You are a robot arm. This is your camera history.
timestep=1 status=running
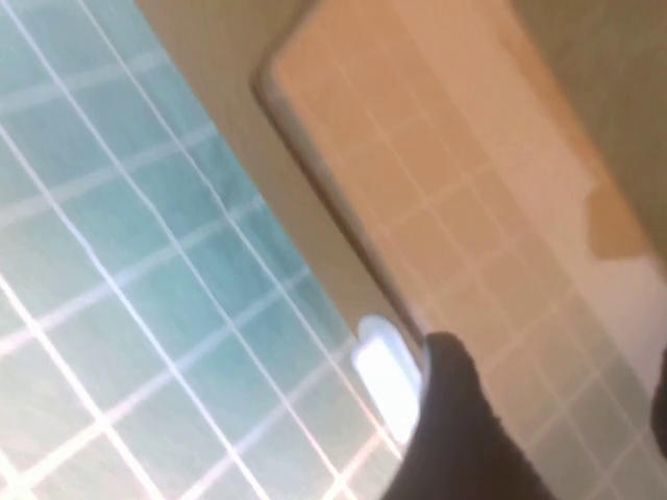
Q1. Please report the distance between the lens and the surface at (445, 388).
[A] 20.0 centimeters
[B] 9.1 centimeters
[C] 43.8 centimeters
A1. B

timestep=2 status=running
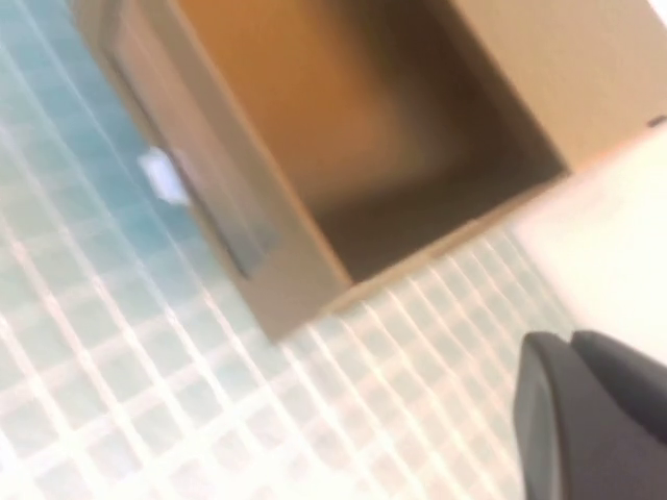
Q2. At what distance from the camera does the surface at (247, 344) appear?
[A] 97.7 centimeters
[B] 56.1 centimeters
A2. B

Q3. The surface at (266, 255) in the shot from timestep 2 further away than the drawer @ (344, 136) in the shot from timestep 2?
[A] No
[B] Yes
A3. A

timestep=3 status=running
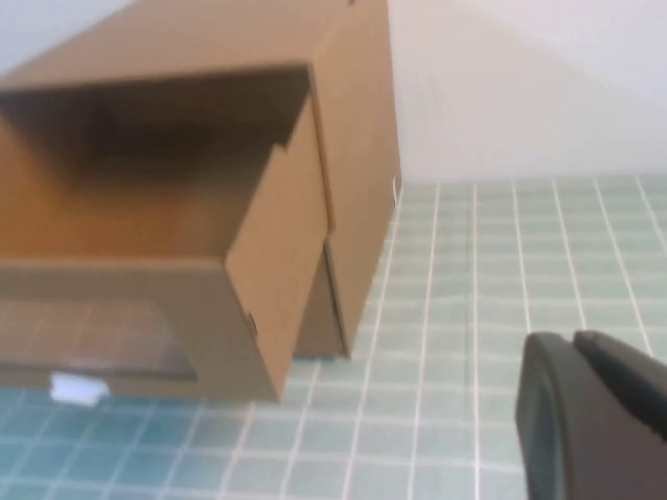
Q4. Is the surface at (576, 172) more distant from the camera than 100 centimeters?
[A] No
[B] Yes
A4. A

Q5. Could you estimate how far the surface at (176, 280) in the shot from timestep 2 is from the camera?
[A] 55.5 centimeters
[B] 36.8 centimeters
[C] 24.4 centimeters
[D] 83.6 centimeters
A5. A

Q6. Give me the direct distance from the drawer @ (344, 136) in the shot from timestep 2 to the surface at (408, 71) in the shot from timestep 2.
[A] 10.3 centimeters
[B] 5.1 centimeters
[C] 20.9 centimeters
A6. A

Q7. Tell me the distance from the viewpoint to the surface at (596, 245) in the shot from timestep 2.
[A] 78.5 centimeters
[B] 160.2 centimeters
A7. A

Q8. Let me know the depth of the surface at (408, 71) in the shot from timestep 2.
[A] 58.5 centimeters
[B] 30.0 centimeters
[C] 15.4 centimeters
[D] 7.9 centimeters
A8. A

